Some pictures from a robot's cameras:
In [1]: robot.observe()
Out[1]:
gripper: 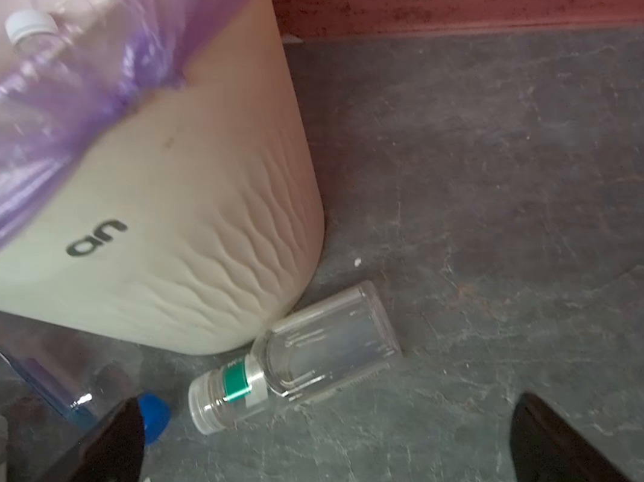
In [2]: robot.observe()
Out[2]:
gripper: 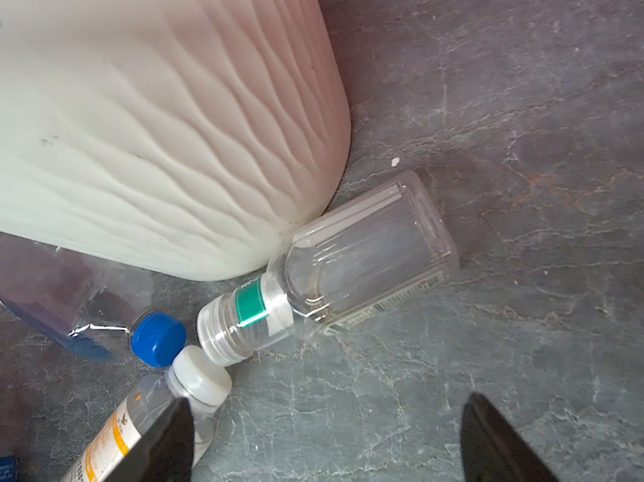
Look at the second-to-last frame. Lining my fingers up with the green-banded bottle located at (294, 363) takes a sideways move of eighteen millimetres left.
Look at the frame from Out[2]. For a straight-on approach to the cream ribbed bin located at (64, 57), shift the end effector seventy-two millimetres left and sixty-seven millimetres up.
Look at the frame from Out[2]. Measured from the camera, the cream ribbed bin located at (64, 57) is one hundred sixteen millimetres away.
